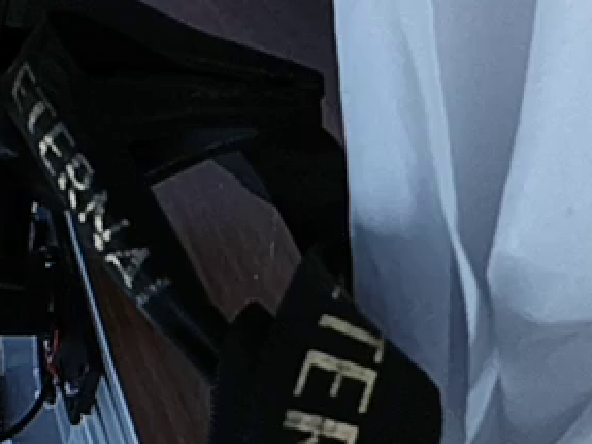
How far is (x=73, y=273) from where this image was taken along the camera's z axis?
471mm

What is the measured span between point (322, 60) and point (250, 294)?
0.093 meters

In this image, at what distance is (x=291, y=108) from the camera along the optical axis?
172 mm

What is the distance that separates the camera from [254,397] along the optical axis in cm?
9.2

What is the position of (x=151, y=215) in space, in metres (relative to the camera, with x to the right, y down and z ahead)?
(-0.026, -0.001, 0.126)

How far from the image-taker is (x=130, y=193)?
12.8cm

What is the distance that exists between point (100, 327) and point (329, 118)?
0.255m

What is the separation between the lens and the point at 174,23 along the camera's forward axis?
0.163 meters

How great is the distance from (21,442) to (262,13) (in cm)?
53.0

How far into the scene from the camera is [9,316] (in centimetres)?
45.9

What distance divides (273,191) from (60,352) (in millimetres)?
339

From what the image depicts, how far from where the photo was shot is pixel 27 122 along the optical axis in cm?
13.5

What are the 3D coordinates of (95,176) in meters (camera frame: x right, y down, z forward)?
(-0.038, -0.009, 0.129)

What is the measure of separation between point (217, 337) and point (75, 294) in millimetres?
372

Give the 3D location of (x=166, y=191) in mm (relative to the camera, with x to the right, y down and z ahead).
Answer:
(-65, -16, 349)

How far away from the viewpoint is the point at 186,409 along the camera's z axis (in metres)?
0.315

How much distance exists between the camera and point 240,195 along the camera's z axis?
283mm
